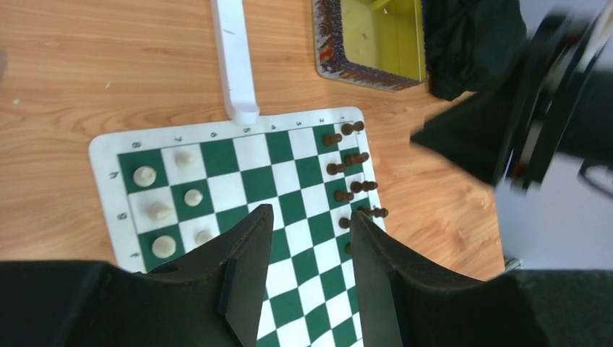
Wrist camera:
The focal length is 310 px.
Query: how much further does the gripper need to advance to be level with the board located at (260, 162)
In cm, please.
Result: The remaining forward travel before the fingers are even with the board located at (260, 162) is 16.0 centimeters.
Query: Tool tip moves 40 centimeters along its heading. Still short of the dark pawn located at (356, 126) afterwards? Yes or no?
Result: no
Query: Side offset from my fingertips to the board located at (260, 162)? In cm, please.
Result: Seen from the wrist camera, the board located at (260, 162) is offset from the fingertips by 6.1 centimeters to the left.
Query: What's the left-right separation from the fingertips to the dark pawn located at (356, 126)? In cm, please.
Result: Relative to the jaws, the side-to-side position of the dark pawn located at (356, 126) is 5.5 centimeters to the right.
